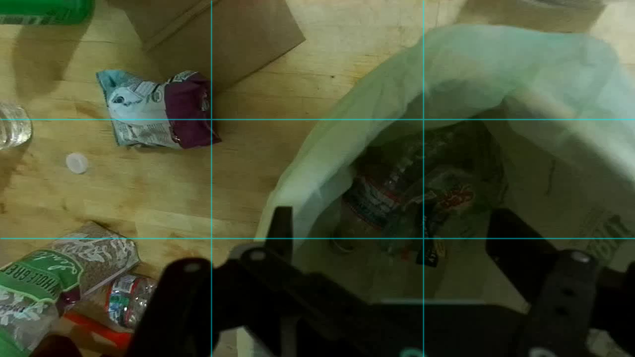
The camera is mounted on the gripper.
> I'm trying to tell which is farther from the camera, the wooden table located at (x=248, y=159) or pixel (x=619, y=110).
The wooden table located at (x=248, y=159)
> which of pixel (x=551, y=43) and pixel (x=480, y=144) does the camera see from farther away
Pixel (x=480, y=144)
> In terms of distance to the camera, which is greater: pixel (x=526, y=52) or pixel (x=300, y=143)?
Pixel (x=300, y=143)
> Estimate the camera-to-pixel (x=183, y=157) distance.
About 44.1 cm
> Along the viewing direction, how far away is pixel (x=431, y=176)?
About 30.4 cm
